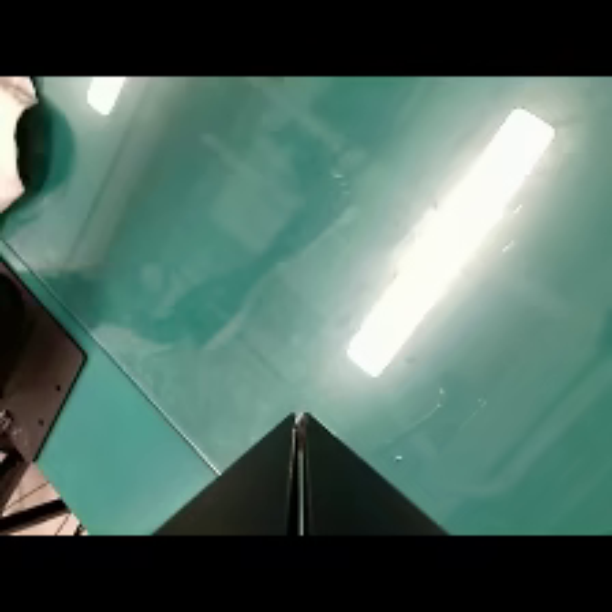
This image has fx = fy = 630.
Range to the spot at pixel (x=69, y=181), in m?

0.616

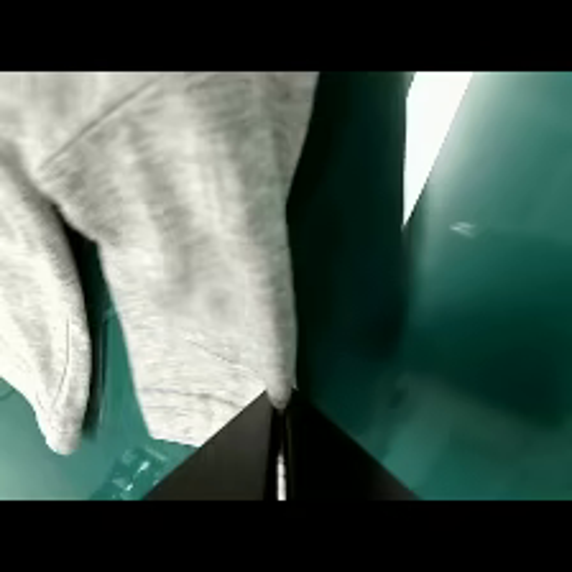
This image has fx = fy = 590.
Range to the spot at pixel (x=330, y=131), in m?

0.138

